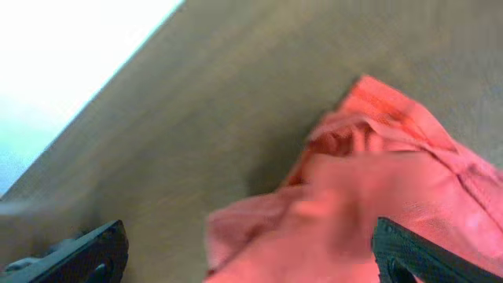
**Advance the TCP 6 cm along its approach direction: would it remain short of the red cloth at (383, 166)? (yes/no)**
yes

**how far sideways is the red cloth from the tool tip
Report lengths in centimetres. Leave out the unit. Use signs: + is left.**
-10.0

